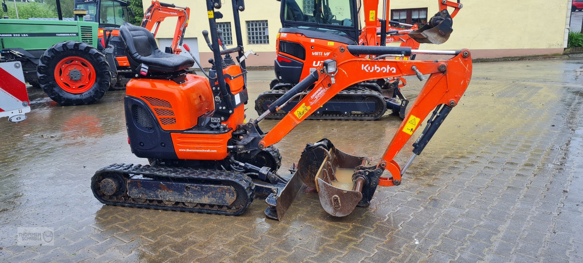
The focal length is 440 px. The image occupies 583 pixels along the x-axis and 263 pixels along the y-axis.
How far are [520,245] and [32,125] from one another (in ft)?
31.8

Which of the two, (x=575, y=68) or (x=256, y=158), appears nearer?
(x=256, y=158)

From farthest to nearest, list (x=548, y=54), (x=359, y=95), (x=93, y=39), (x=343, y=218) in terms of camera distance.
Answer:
(x=548, y=54)
(x=93, y=39)
(x=359, y=95)
(x=343, y=218)

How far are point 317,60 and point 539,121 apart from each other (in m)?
4.61

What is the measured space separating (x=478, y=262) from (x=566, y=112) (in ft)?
23.0

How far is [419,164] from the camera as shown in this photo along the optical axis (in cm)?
639

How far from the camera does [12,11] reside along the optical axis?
2122 inches

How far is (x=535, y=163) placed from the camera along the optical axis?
624 cm

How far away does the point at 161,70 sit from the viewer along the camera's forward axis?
4777 millimetres

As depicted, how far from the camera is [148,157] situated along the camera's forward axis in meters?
5.09

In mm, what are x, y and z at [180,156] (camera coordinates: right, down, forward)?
(-1265, 288, 5004)

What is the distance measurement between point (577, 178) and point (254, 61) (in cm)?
1856

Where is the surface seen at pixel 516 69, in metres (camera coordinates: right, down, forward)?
(8.53, -2.33, 16.58)

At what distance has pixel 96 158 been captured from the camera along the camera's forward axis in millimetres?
7031

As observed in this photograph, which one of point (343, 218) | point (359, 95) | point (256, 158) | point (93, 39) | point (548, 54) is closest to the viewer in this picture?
point (343, 218)

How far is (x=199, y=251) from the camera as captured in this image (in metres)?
4.08

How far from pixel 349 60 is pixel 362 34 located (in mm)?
6943

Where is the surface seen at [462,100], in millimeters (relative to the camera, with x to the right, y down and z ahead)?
(4312, -781, 11023)

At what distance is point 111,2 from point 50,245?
44.0 ft

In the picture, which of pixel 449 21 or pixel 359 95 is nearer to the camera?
pixel 449 21

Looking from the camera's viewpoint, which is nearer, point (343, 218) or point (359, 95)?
point (343, 218)

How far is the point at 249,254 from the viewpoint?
401cm

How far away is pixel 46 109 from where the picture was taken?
37.7 feet
